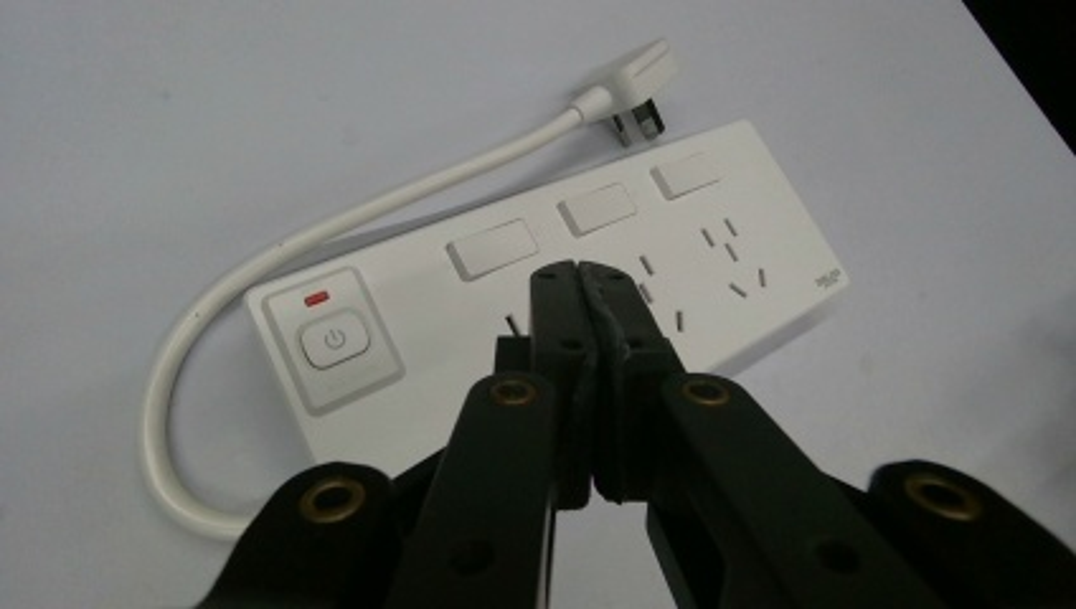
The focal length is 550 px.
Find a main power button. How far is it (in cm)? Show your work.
Position in the image: (333, 336)
Opposite edges: (304, 351), (365, 325)
Size in the image = √((365 - 304)² + (351 - 325)²) = 66 px
Real size ≈ 1.8 cm
Depth = focal length · real size / size in the image = 550 · 1.8 / 66 = 15.0 cm
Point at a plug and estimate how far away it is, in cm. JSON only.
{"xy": [623, 87], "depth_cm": 21.7}
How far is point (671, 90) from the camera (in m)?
0.266
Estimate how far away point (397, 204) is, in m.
0.190
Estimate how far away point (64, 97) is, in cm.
18.6
